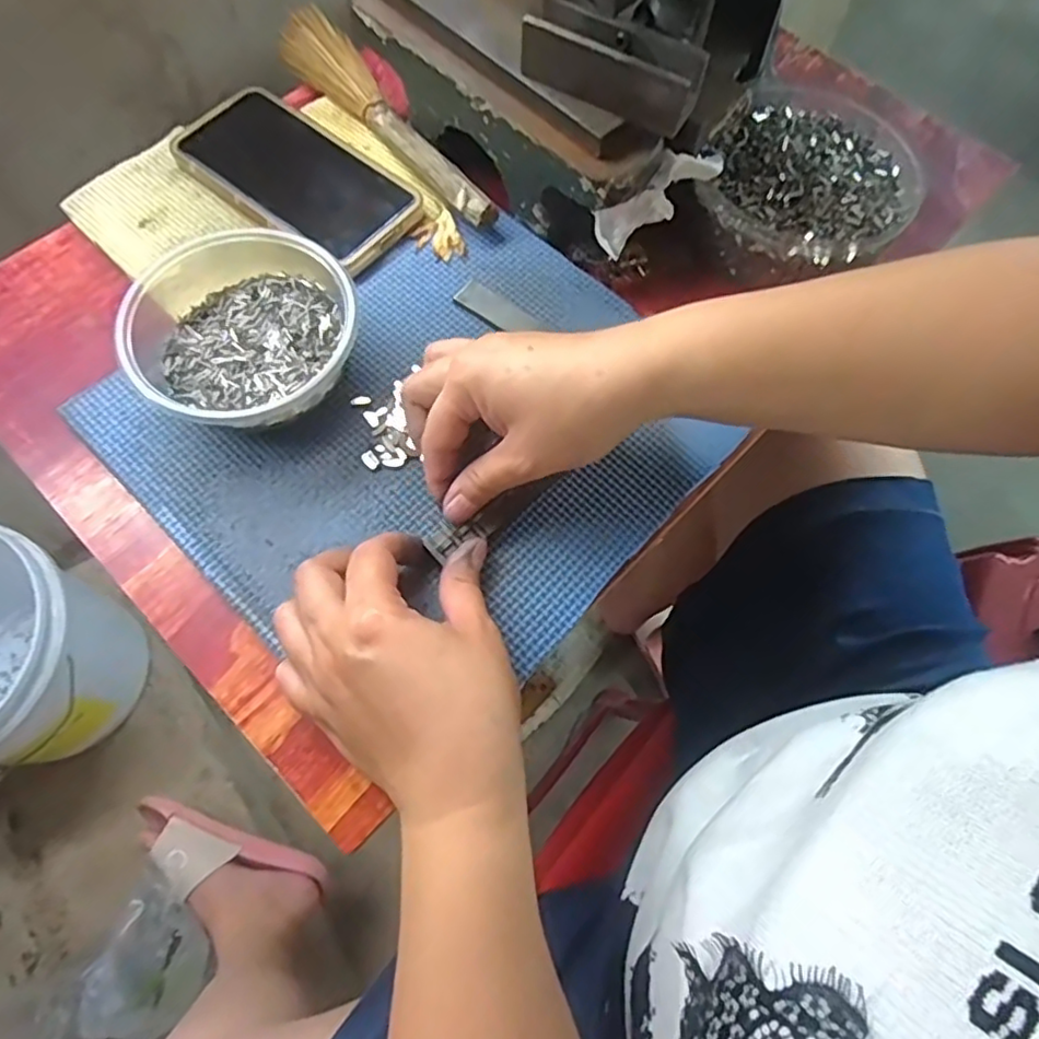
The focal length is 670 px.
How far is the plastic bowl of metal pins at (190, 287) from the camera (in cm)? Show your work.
Edges: (113, 327), (355, 327)
Physical size across the view ≈ 12.7 cm
Size in the image = 355 - 113 = 242 px
Distance from the camera = focal length × physical size / size in the image = 670 × 12.7 / 242 = 35.2 cm
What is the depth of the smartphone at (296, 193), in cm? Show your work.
Edges: (203, 115), (392, 248)
Physical size across the view ≈ 14.3 cm
Size in the image = √((392 - 203)² + (248 - 115)²) = 231 px
Distance from the camera = focal length × physical size / size in the image = 670 × 14.3 / 231 = 41.5 cm
